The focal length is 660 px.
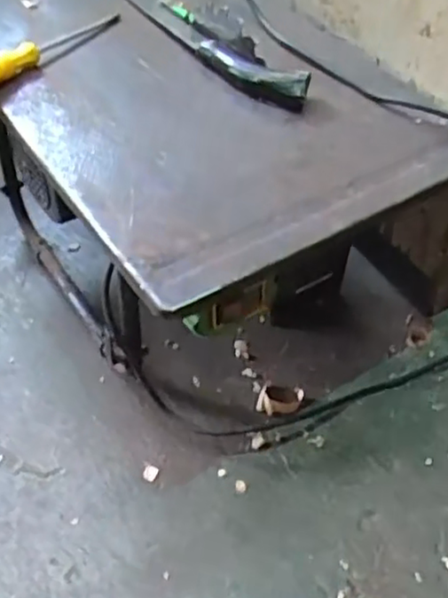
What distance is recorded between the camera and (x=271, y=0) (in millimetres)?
716

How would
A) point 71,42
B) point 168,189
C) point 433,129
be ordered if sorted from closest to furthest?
point 168,189 < point 433,129 < point 71,42

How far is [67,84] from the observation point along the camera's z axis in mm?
568

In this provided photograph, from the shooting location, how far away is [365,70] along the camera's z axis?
1.964 feet

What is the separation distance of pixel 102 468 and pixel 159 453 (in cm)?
5.2

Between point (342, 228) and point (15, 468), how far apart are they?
0.36 meters

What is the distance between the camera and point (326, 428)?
627mm

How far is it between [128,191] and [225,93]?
15.3 centimetres

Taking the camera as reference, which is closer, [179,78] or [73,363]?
[179,78]

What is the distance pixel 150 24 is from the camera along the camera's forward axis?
0.64 meters

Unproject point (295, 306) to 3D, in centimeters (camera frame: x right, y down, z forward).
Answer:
(7.6, 0.8, 70.2)

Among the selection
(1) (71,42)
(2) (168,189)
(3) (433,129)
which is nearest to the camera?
(2) (168,189)

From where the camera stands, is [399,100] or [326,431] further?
[326,431]

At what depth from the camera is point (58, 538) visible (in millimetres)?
562

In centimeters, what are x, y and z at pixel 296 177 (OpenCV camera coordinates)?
(5.5, -9.2, 49.9)

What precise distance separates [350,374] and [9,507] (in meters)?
0.34

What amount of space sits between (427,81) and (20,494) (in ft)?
1.66

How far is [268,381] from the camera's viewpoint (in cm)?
66.9

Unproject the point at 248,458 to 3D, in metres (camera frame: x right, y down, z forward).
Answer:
(0.023, 0.145, 0.610)

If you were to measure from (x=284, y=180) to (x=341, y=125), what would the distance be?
8.7cm

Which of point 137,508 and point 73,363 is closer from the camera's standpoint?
point 137,508

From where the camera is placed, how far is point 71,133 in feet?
1.73

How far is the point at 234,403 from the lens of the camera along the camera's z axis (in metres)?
0.65
